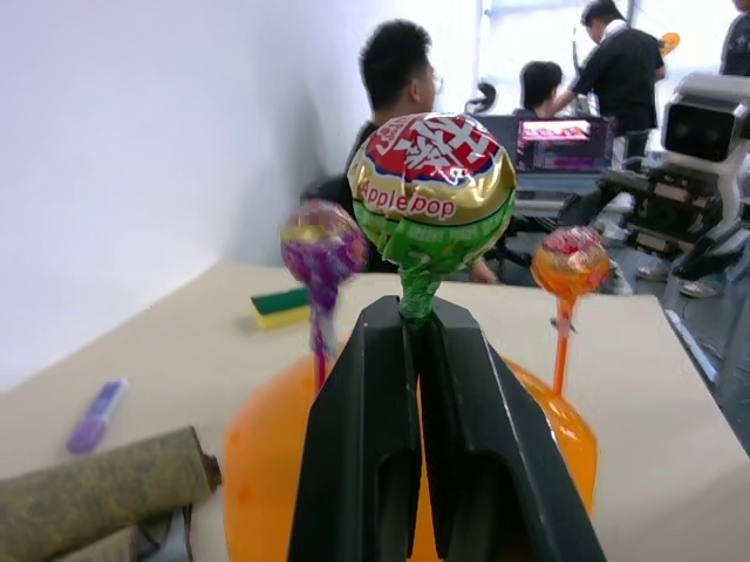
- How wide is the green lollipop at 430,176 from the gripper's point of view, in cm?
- about 3.1 centimetres
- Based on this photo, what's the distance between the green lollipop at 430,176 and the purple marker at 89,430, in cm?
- about 51.8 centimetres
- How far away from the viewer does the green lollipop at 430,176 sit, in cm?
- about 8.1 centimetres
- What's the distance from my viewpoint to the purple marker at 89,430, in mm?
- about 466 millimetres
